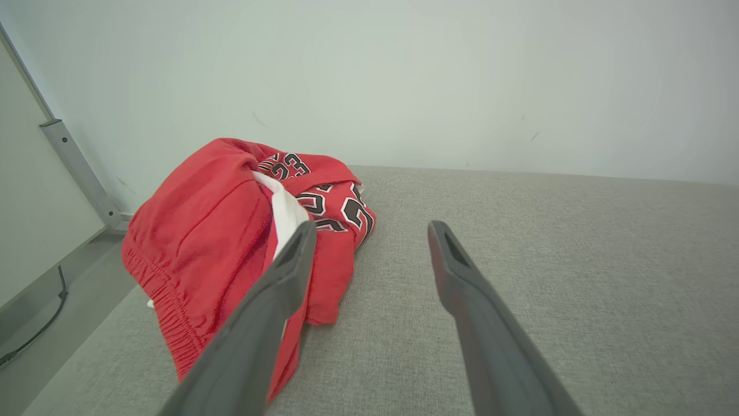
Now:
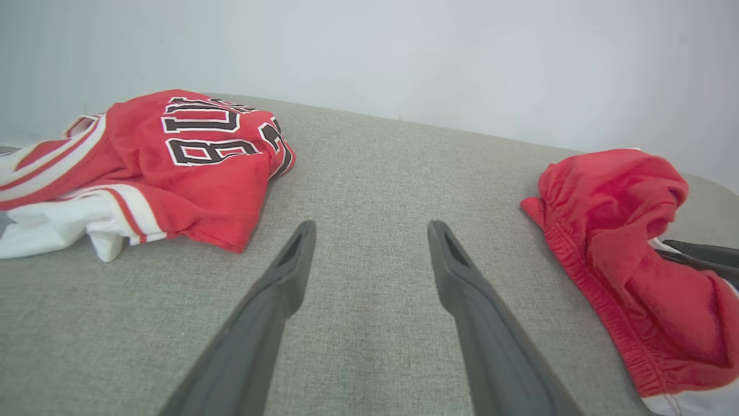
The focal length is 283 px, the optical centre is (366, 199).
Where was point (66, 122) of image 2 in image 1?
hidden
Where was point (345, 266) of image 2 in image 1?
[434, 328]
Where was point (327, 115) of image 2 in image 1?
[399, 174]
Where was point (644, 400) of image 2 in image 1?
out of view
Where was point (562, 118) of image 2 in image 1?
[652, 144]
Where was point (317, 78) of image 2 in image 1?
[385, 138]
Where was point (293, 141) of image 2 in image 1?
[373, 204]
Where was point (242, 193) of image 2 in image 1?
[338, 261]
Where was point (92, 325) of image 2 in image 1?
hidden
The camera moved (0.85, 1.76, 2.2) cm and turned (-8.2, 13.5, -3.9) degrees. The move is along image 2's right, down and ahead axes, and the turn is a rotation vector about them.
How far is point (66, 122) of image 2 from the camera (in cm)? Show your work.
In image 1: hidden, so can't triangulate
Estimated depth ≈ 57.0 cm
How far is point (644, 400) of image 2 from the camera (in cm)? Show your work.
In image 1: out of view, so can't triangulate
Estimated depth ≈ 16.0 cm
